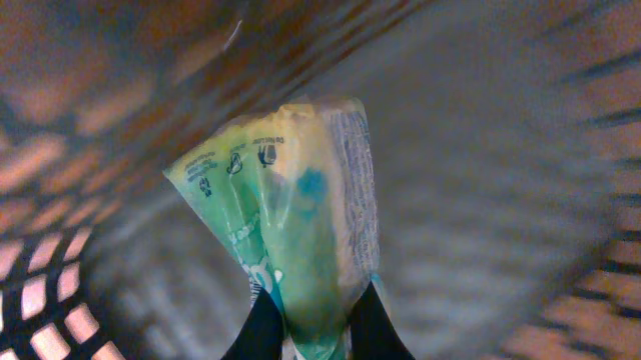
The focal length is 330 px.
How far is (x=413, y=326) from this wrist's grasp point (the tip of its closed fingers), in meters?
0.17

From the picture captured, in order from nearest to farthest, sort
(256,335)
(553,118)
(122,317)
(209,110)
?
(256,335) < (209,110) < (122,317) < (553,118)

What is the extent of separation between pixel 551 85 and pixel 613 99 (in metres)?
0.04

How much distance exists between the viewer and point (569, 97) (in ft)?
0.75

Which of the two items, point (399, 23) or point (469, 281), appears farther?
point (469, 281)

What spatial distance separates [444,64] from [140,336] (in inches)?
10.89

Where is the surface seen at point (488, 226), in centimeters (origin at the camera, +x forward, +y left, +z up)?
(23.5, -12.1, -3.3)

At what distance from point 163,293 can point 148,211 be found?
5.6cm

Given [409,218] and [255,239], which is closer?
[255,239]

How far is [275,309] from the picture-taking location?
7.7 centimetres

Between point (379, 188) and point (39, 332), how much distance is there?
0.21m

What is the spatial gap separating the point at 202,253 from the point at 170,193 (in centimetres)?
4.5

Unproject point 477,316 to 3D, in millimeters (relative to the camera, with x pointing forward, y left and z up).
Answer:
(240, -116, -101)

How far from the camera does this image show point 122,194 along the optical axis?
0.594 ft

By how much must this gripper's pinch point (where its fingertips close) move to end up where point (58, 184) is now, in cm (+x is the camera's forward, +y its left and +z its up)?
(3.5, 10.5, 3.2)

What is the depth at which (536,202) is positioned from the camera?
23.7cm

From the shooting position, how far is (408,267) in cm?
23.3

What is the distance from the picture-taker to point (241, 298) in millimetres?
226

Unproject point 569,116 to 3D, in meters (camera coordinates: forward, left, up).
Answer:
(0.231, -0.178, 0.046)

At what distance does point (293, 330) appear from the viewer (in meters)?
0.08

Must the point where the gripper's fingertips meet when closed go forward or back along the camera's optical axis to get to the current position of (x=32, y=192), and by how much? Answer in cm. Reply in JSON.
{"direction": "forward", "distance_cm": 2.9}

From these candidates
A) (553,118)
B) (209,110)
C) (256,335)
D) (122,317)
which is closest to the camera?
(256,335)

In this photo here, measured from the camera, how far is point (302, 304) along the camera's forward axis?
7.7 cm

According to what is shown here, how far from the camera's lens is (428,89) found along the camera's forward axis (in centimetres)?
22.5

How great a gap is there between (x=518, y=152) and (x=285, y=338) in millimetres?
223

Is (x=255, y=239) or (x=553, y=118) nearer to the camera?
(x=255, y=239)

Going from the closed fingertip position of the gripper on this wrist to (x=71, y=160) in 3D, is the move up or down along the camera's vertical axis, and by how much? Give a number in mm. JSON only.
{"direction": "up", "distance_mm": 41}
